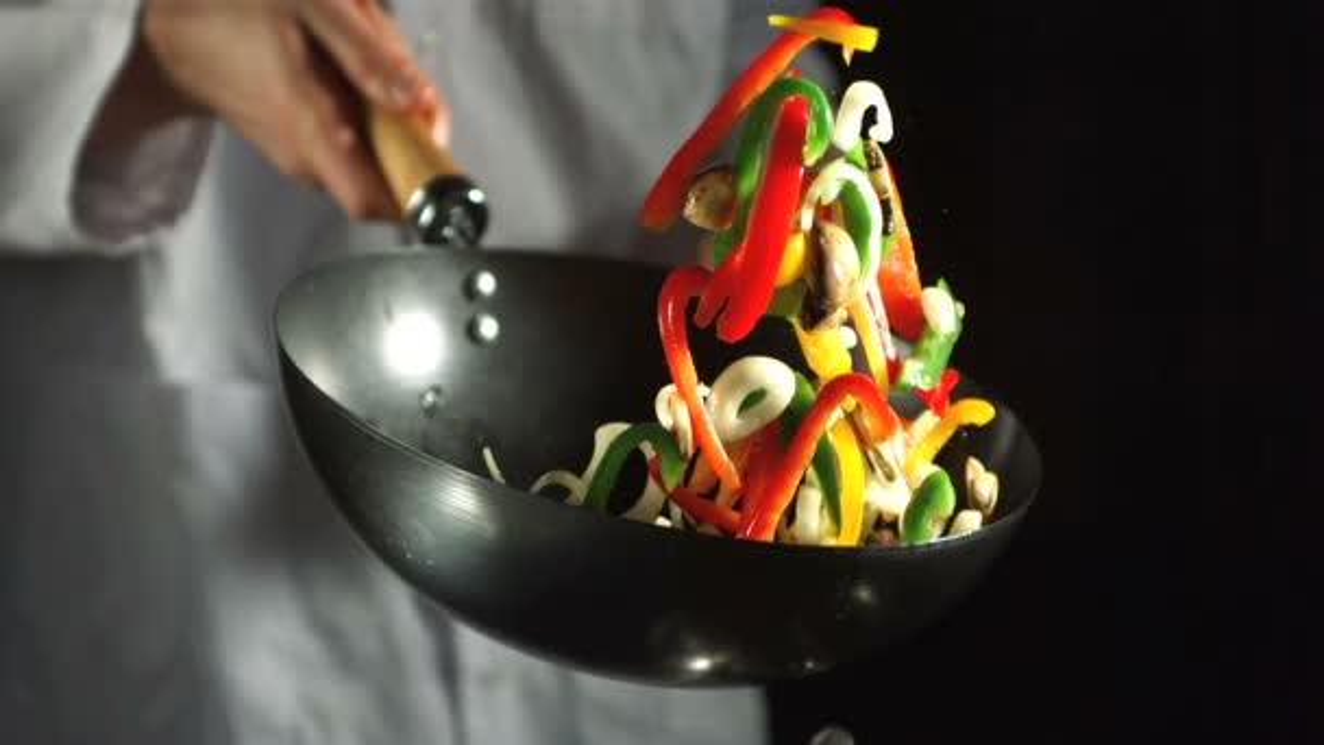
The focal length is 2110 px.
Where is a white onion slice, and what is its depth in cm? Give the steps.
Pixel: (743, 388)
Edge pixels: (715, 428), (785, 364)
Size in pixels = √((785 − 715)² + (428 − 364)²) = 95 px
True size ≈ 3.8 cm
Depth = focal length × true size ÷ size in pixels = 2110 × 3.8 ÷ 95 = 84.4 cm
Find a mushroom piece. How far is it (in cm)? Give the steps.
Pixel: (830, 277)
Edge pixels: (824, 330), (835, 223)
Size in pixels = √((835 − 824)² + (330 − 223)²) = 108 px
True size ≈ 4.0 cm
Depth = focal length × true size ÷ size in pixels = 2110 × 4.0 ÷ 108 = 78.1 cm
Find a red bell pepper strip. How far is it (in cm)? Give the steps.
Pixel: (769, 223)
Edge pixels: (734, 343), (802, 96)
Size in pixels = √((802 − 734)² + (343 − 96)²) = 256 px
True size ≈ 9.6 cm
Depth = focal length × true size ÷ size in pixels = 2110 × 9.6 ÷ 256 = 79.1 cm
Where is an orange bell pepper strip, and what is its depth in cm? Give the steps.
Pixel: (900, 275)
Edge pixels: (887, 162), (906, 338)
Size in pixels = √((906 − 887)² + (338 − 162)²) = 177 px
True size ≈ 7.3 cm
Depth = focal length × true size ÷ size in pixels = 2110 × 7.3 ÷ 177 = 87.0 cm
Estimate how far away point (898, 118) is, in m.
0.795
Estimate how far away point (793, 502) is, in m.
0.866
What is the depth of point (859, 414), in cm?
85.8
